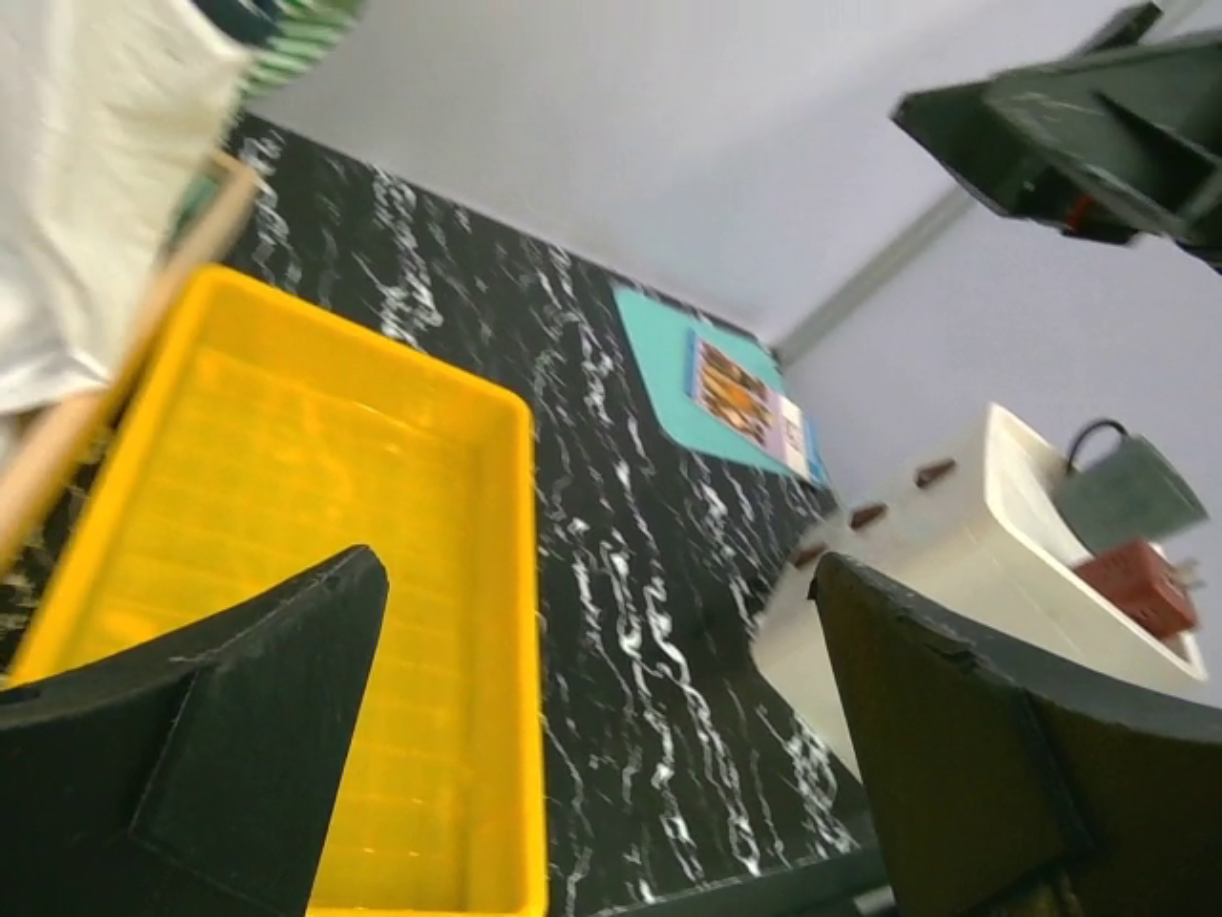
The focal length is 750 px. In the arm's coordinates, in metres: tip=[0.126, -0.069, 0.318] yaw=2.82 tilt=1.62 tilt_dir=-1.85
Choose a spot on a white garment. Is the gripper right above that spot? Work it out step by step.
White garment: at (117, 86)
Spot straight below the gripper: (197, 898)
Offset right in the picture ≈ -0.184 m
Offset up in the picture ≈ 0.269 m
Picture right, in the arm's axes = (cos(yaw), sin(yaw)) = (cos(2.82), sin(2.82)) = (-0.949, 0.316)
Picture up, in the arm's axes = (-sin(yaw), cos(yaw)) = (-0.316, -0.949)
Move = offset right × picture right + offset up × picture up = -0.184 × (-0.949, 0.316) + 0.269 × (-0.316, -0.949) = (0.090, -0.313) m
Target = tip + move = (0.126, -0.069) + (0.090, -0.313) = (0.216, -0.382) m
Length of the move = √(0.090² + (-0.313)²) = 0.326 m
Lined up (within 0.02 m)? 0.326 ≥ 0.02, so no
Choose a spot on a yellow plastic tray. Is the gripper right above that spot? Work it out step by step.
Yellow plastic tray: at (291, 438)
Spot straight below the gripper: (197, 898)
Offset right in the picture ≈ -0.043 m (as if seen from straight overhead; perspective puts the point's pixel right of the landing spot)
Offset up in the picture ≈ 0.275 m
Picture right, in the arm's axes = (cos(yaw), sin(yaw)) = (cos(2.82), sin(2.82)) = (-0.949, 0.316)
Picture up, in the arm's axes = (-sin(yaw), cos(yaw)) = (-0.316, -0.949)
Move = offset right × picture right + offset up × picture up = -0.043 × (-0.949, 0.316) + 0.275 × (-0.316, -0.949) = (-0.046, -0.275) m
Target = tip + move = (0.126, -0.069) + (-0.046, -0.275) = (0.080, -0.344) m
Length of the move = √((-0.046)² + (-0.275)²) = 0.279 m
Lined up (within 0.02 m)? 0.279 ≥ 0.02, so no
